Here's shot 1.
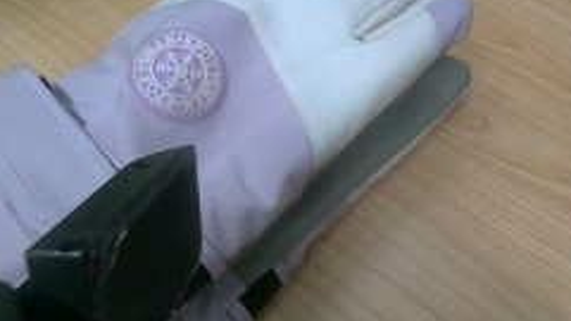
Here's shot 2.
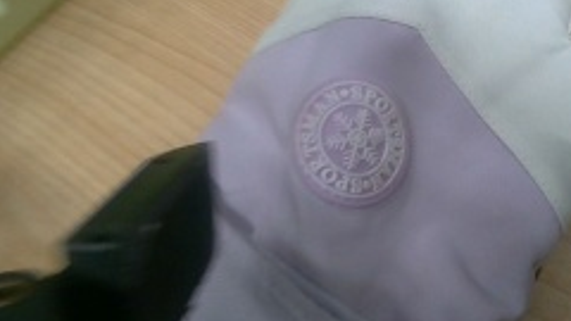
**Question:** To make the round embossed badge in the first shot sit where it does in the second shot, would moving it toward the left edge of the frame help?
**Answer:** No.

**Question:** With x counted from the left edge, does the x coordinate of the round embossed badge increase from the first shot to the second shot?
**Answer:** Yes.

